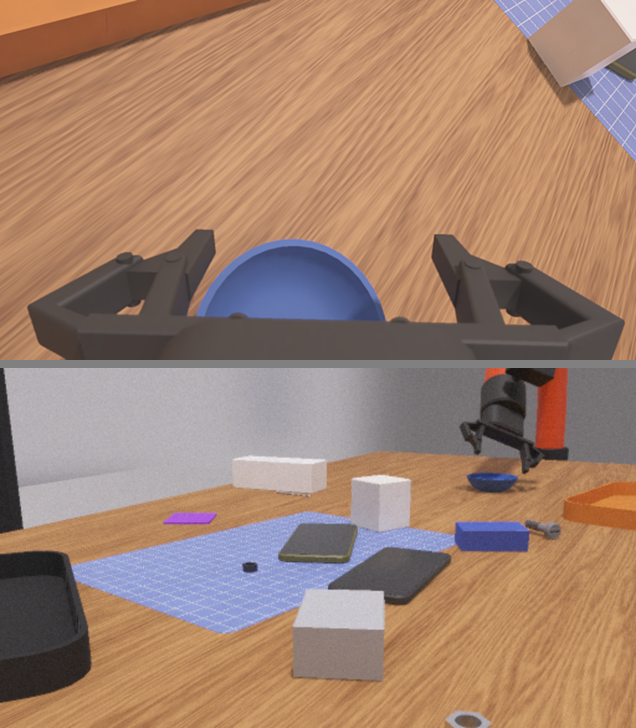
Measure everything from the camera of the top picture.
The z-distance from the camera to pixel (x=252, y=87) is 214 mm.
Pixel (x=321, y=154) appears at a camera distance of 214 mm.
The depth of the bowl located at (x=292, y=285) is 176 mm.
The z-distance from the camera to pixel (x=450, y=108) is 266 mm.
From the viewpoint of this photo, the block located at (x=586, y=38) is 295 mm away.
